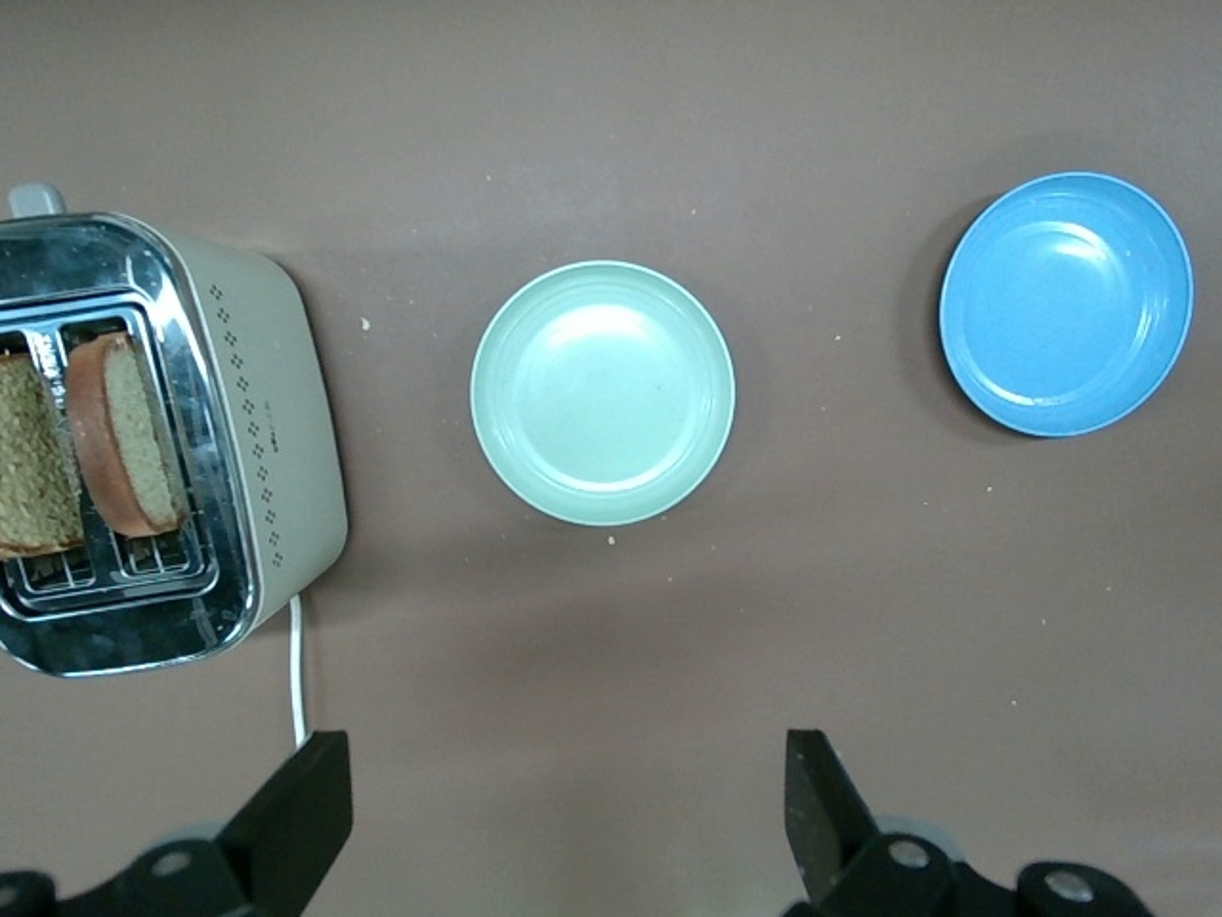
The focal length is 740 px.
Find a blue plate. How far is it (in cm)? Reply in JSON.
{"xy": [1066, 291], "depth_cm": 57.1}
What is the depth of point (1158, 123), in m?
0.562
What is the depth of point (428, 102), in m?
0.540
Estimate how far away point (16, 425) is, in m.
0.385
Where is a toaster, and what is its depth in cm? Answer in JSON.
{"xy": [214, 314], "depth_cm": 40.8}
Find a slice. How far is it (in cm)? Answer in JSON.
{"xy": [128, 469], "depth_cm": 35.9}
